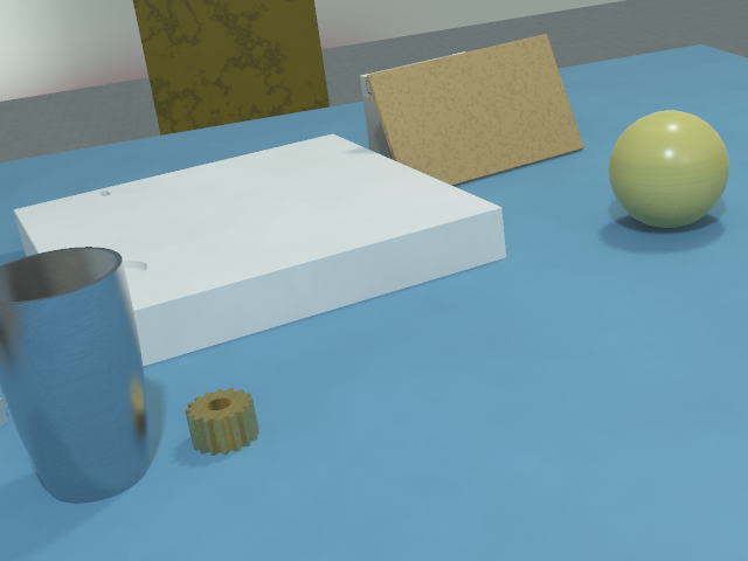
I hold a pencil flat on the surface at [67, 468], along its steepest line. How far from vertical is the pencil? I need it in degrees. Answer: 9 deg
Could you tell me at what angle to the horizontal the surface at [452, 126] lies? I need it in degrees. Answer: 65 deg
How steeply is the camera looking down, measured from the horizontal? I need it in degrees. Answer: 21 deg
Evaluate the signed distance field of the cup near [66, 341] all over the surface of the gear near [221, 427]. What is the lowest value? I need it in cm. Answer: 1.4 centimeters
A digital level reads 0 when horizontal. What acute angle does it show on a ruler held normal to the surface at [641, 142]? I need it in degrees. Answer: 43 deg
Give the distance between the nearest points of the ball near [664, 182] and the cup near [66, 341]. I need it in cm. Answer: 25.4 centimeters
